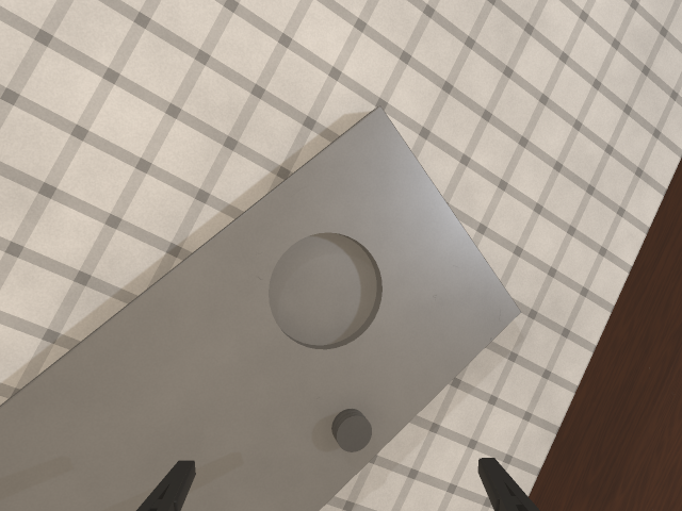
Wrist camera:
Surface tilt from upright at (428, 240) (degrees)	90
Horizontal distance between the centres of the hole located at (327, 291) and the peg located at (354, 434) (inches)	2
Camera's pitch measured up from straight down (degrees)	18
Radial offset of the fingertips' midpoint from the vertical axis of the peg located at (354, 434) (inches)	1
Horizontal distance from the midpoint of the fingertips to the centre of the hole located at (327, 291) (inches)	2
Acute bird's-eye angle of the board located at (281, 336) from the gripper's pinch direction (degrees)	38
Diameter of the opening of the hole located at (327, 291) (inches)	2
